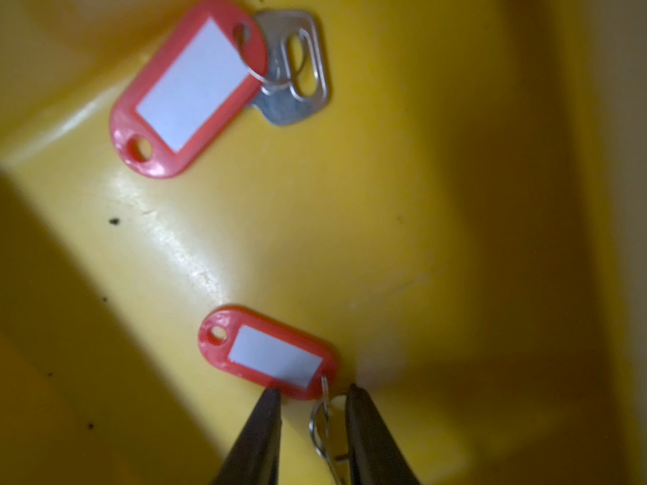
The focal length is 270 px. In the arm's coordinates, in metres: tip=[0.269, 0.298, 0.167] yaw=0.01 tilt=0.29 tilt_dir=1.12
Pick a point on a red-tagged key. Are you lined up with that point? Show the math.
Red-tagged key: at (196, 85)
Going straight down, the gripper lands at: (313, 394)
Gap right in the picture ≈ -0.032 m
Gap up in the picture ≈ 0.092 m
Picture right, in the arm's axes = (cos(yaw), sin(yaw)) = (cos(0.01), sin(0.01)) = (1.000, 0.010)
Picture up, in the arm's axes = (-sin(yaw), cos(yaw)) = (-0.010, 1.000)
Move = gap right × picture right + gap up × picture up = -0.032 × (1.000, 0.010) + 0.092 × (-0.010, 1.000) = (-0.033, 0.092) m
Goal = tip + move = (0.269, 0.298) + (-0.033, 0.092) = (0.236, 0.390) m
Length of the move = √((-0.033)² + 0.092²) = 0.098 m
Lined up (within 0.02 m)? 0.098 ≥ 0.02, so no
